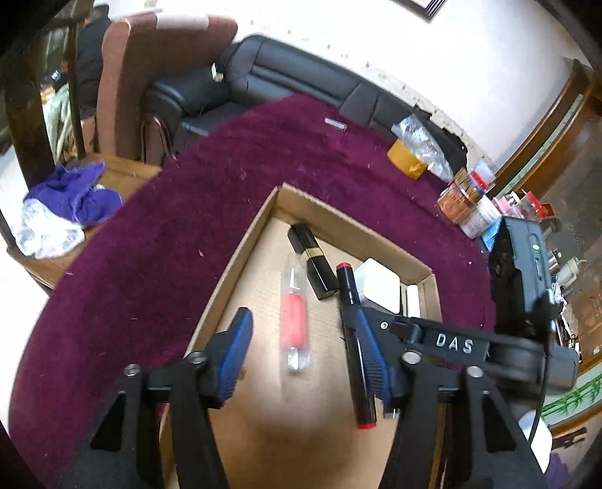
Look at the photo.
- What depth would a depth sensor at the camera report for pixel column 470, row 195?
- About 40.5 cm
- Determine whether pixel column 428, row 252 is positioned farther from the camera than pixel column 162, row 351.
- Yep
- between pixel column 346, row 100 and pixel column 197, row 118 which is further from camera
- Pixel column 346, row 100
